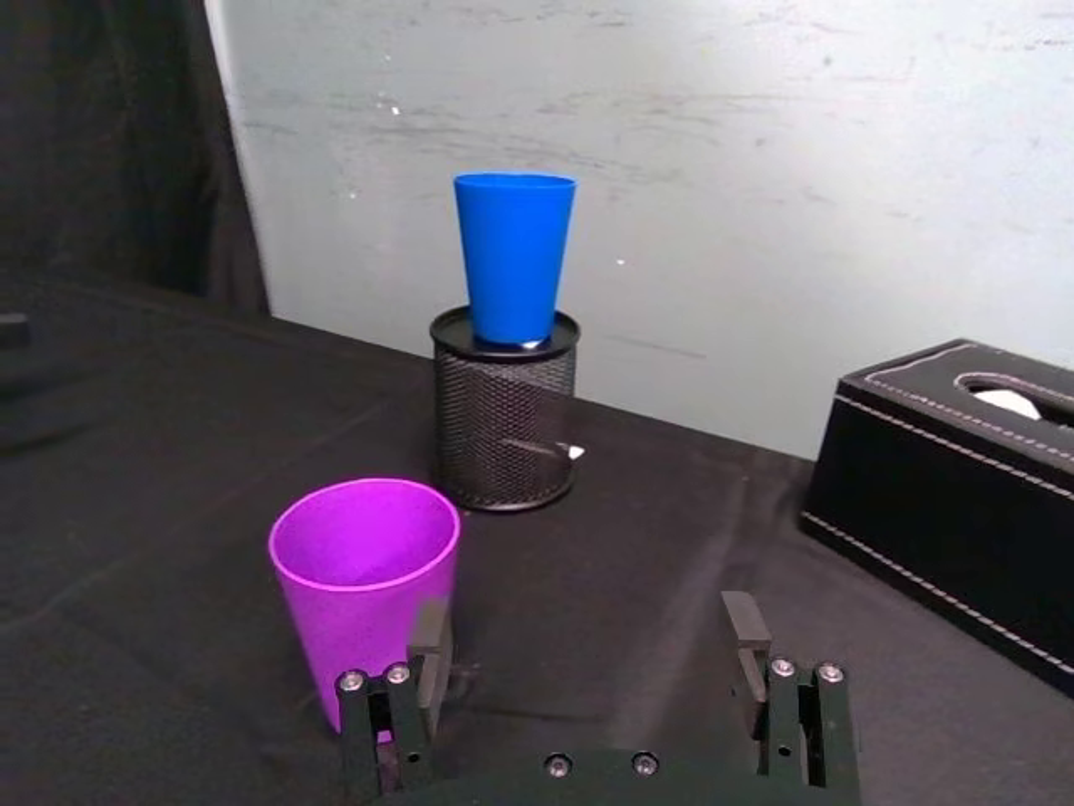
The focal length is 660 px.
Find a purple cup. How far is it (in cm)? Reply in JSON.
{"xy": [363, 549], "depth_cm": 25.9}
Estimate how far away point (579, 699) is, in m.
0.26
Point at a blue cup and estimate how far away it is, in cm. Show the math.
Pixel: (512, 214)
Opposite edges: (464, 258), (561, 258)
Size in pixels = 561 - 464 = 97 px
Actual size: about 5.0 cm
Distance = focal length * actual size / size in pixels = 660 * 5.0 / 97 = 34.0 cm
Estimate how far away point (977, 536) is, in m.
0.29
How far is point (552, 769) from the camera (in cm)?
10.6
